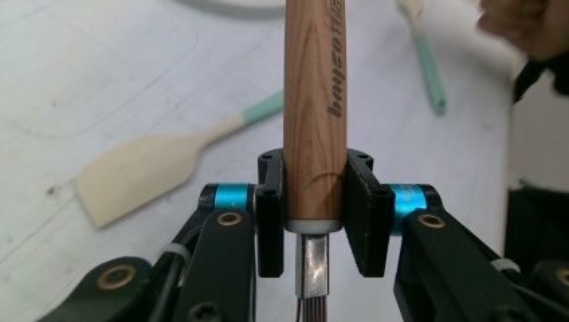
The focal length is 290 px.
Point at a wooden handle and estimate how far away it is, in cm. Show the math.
Location: (314, 30)
Edges: (285, 109), (345, 110)
Span in the image = sqrt((345 - 285)^2 + (110 - 109)^2) = 60 px
Physical span: about 1.7 cm
Depth = focal length * physical span / span in the image = 290 * 1.7 / 60 = 8.2 cm
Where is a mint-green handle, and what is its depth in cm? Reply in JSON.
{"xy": [435, 90], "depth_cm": 27.5}
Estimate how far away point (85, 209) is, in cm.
15.3
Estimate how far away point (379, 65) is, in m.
0.281
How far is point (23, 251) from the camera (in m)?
0.137
